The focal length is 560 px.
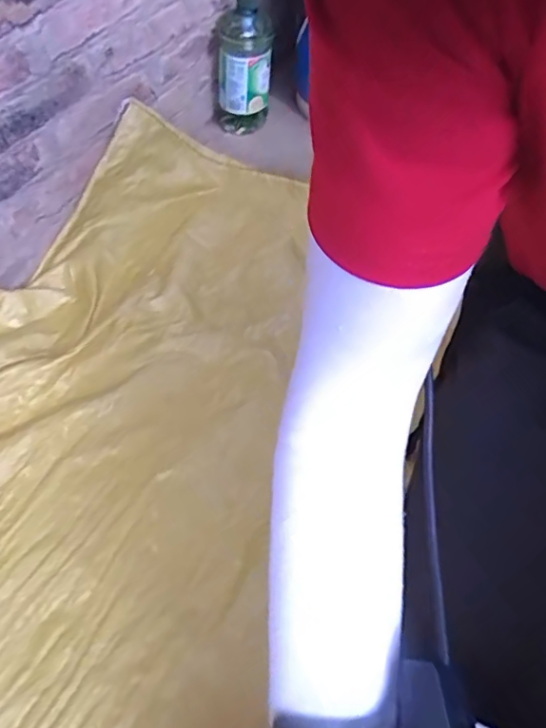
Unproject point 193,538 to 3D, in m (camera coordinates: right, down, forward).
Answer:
(-0.078, 0.170, 0.572)

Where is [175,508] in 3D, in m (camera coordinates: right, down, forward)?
(-0.098, 0.146, 0.588)

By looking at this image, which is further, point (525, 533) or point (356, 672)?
point (525, 533)

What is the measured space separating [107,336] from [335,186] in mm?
518

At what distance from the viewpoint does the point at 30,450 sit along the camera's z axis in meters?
0.608

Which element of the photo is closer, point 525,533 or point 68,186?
point 525,533

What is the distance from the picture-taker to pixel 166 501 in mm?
592

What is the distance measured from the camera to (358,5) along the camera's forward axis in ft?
0.568

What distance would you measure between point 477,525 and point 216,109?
90.0 centimetres

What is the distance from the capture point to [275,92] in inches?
39.65

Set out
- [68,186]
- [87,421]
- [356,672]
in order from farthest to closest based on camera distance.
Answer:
[68,186], [87,421], [356,672]

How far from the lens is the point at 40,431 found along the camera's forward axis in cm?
61.7

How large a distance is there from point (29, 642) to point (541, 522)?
17.08 inches

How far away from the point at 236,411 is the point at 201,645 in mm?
239

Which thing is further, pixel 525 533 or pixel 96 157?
pixel 96 157

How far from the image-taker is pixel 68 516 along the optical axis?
578mm

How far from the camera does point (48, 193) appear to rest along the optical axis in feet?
2.398

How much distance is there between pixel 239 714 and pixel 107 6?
0.785 m

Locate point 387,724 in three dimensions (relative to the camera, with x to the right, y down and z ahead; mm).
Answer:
(51, 157, 257)

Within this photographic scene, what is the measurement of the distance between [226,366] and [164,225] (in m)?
0.298

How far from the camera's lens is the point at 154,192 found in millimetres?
849

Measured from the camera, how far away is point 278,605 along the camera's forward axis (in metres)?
0.270

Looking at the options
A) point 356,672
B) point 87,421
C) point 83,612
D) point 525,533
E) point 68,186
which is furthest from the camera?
point 68,186
